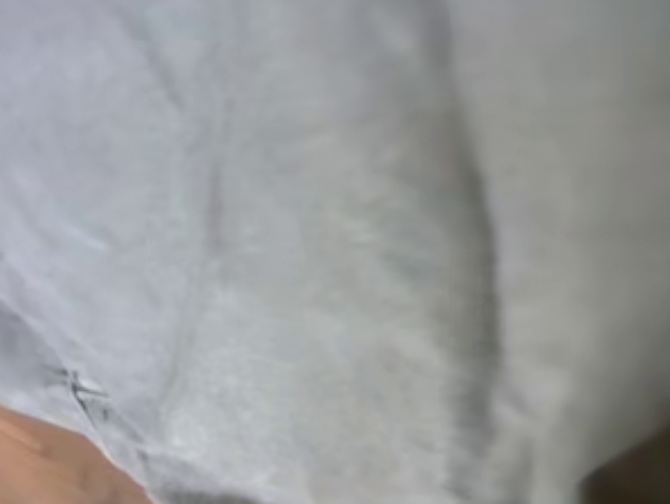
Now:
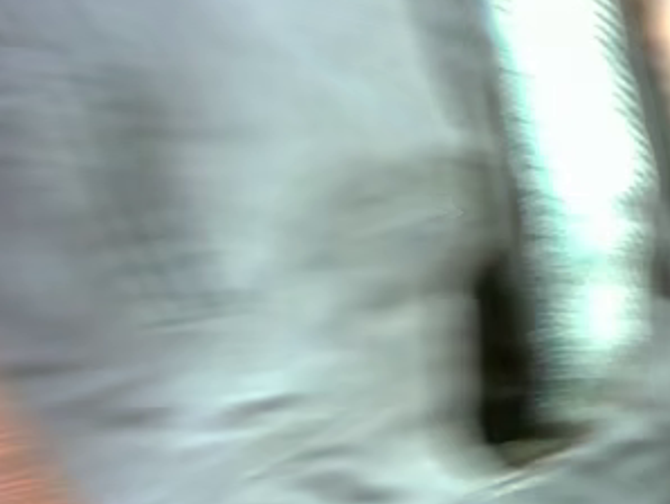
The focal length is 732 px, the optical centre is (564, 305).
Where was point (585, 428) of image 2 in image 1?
out of view
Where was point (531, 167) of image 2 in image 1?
out of view
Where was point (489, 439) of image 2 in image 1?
out of view
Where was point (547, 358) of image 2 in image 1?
out of view
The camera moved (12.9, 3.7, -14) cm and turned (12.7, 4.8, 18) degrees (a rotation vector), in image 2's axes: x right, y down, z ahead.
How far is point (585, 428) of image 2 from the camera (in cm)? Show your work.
Match in image 1: out of view, so can't triangulate
Estimated depth ≈ 21.0 cm
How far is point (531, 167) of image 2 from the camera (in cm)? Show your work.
Match in image 1: out of view, so can't triangulate
Estimated depth ≈ 18.3 cm
